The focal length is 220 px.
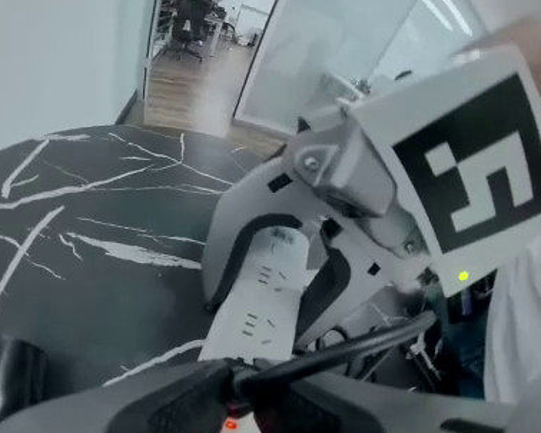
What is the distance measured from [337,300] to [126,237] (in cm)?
16.7

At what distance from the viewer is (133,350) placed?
0.103 m

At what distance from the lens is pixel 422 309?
0.944 feet

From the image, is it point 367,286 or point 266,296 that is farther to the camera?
point 266,296

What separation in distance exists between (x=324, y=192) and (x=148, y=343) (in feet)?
0.455

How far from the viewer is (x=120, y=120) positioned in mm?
1311

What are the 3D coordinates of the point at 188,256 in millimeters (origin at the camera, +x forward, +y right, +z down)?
(169, -68, 32)

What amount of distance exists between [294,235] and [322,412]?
0.155 metres

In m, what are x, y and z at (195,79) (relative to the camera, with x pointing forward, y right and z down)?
(2.436, -0.863, -1.745)

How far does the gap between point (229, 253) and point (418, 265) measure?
109mm

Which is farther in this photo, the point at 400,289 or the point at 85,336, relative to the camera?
the point at 400,289

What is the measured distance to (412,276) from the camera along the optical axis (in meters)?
0.117

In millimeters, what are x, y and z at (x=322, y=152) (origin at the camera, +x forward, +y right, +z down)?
(88, 21, -26)

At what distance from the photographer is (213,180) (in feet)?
0.814

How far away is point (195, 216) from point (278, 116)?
2.163 metres

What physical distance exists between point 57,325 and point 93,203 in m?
0.112

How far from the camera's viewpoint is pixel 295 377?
0.068m

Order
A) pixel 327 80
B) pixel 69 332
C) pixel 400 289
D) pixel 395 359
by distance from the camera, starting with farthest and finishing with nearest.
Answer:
pixel 327 80 → pixel 400 289 → pixel 395 359 → pixel 69 332

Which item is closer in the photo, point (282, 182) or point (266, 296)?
point (282, 182)

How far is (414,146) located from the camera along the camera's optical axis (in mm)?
65

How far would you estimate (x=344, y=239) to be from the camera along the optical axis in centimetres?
11.7

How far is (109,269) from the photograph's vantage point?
130mm

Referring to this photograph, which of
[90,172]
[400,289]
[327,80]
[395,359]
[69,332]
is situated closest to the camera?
[69,332]
